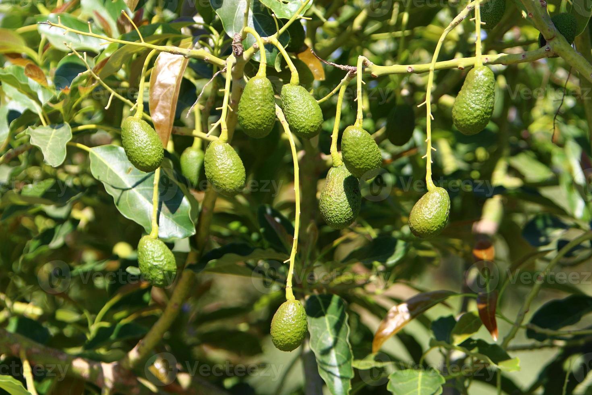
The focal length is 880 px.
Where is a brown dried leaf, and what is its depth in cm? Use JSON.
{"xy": [165, 92], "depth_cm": 108.1}
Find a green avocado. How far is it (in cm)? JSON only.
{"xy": [475, 101], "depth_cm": 94.8}
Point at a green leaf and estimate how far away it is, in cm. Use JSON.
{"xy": [141, 192], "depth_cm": 117.8}
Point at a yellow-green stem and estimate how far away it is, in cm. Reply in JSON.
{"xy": [297, 202], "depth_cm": 95.8}
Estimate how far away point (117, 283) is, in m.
1.484
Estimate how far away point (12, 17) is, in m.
1.513
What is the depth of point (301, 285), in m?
1.354
